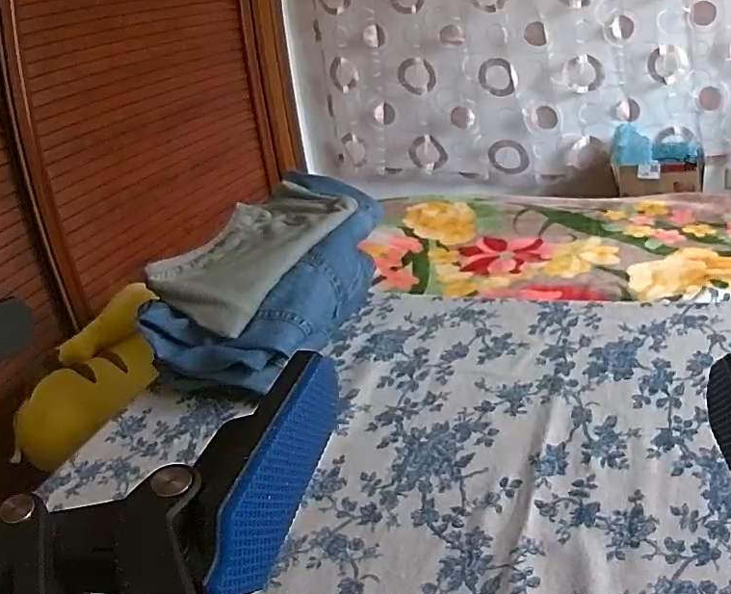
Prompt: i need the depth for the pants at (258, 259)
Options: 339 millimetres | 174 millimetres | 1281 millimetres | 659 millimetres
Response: 659 millimetres

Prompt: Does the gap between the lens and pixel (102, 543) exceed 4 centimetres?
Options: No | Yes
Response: Yes

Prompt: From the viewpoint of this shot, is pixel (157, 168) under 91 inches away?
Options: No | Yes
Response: Yes

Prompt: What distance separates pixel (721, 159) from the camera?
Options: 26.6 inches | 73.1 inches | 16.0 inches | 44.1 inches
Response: 73.1 inches

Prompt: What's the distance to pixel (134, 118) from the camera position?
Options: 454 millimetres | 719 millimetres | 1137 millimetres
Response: 1137 millimetres

